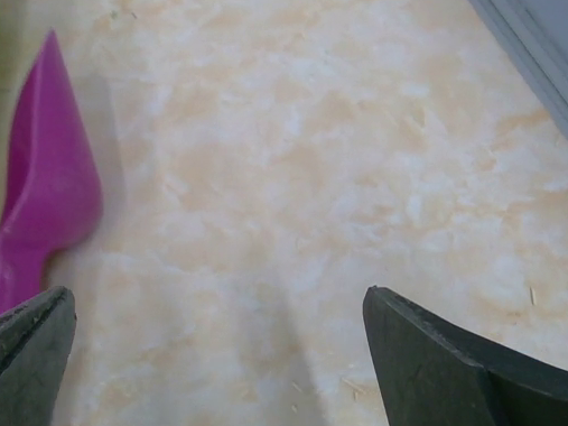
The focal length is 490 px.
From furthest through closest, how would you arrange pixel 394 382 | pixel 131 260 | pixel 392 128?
pixel 392 128
pixel 131 260
pixel 394 382

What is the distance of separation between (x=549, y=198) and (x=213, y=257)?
18.1 centimetres

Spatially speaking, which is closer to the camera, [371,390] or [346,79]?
[371,390]

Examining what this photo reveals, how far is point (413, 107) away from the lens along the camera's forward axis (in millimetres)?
298

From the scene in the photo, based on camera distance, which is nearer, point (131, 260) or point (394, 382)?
point (394, 382)

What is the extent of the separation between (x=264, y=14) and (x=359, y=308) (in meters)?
0.208

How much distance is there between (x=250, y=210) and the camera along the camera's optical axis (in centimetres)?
26.0

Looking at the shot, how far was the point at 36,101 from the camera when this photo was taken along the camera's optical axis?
8.26 inches

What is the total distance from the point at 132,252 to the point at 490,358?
7.58 inches

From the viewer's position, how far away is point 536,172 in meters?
0.280

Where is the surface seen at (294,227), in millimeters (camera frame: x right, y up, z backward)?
(5, -8, -257)

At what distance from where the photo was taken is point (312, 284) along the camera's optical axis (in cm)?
24.3

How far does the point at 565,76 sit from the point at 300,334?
23.1 centimetres

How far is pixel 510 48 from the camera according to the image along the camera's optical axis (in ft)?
1.063

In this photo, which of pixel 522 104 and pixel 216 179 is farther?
pixel 522 104

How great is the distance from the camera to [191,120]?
0.941 feet

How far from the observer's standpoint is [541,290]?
0.810 feet

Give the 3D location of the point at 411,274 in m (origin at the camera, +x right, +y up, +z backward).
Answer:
(0.063, -0.031, -0.248)

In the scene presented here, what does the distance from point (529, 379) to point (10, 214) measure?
0.195m

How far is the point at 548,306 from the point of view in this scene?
0.799 feet

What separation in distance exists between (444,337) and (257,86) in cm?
22.7

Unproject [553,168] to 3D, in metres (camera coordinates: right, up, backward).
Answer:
(0.147, 0.024, -0.281)

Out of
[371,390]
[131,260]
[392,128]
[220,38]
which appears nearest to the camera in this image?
[371,390]
